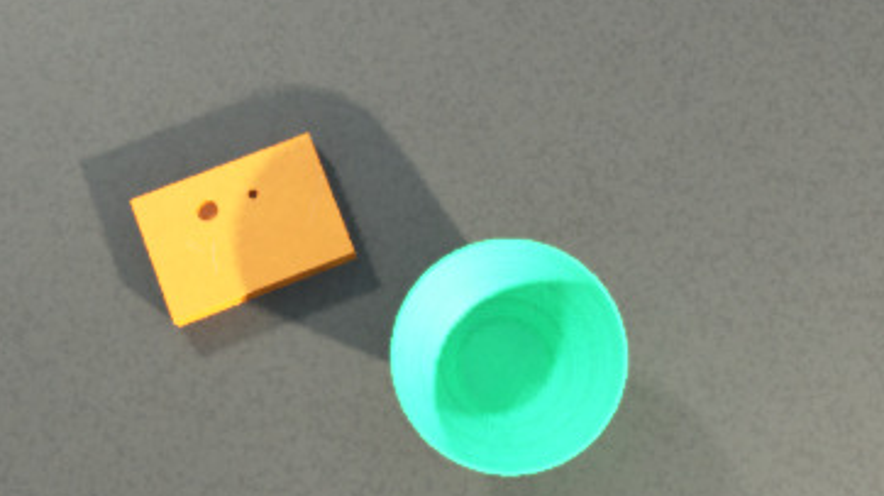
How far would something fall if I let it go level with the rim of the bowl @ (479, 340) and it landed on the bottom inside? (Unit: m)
Around 0.046 metres

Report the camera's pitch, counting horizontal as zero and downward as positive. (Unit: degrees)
Around 79 degrees

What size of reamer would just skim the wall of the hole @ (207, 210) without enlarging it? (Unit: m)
Around 0.010 metres

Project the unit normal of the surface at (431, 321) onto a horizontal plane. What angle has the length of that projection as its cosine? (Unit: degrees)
Around 32 degrees

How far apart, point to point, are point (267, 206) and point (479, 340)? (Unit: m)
Around 0.114 metres

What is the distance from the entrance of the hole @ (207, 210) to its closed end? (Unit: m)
Around 0.006 metres

